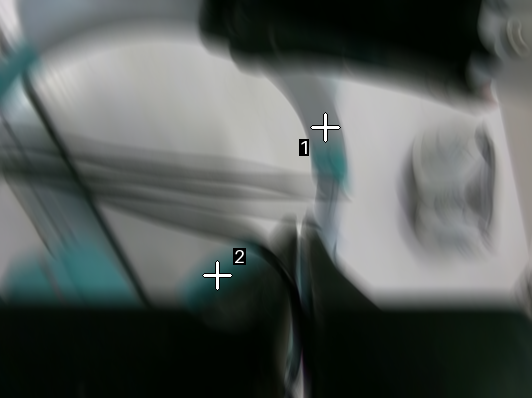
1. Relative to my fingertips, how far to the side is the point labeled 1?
right 0.011 m
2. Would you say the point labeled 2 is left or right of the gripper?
left
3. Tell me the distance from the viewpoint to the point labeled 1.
about 0.216 m
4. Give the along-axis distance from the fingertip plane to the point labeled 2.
about 0.014 m
